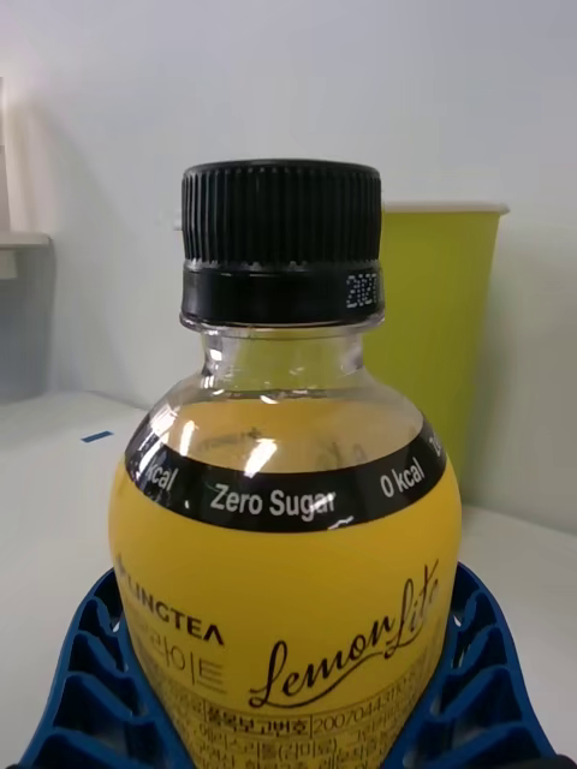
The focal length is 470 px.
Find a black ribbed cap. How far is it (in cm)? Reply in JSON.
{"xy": [245, 242], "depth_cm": 8.1}
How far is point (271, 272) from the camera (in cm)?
8.1
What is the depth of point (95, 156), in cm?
64.5
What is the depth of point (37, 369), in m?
0.898
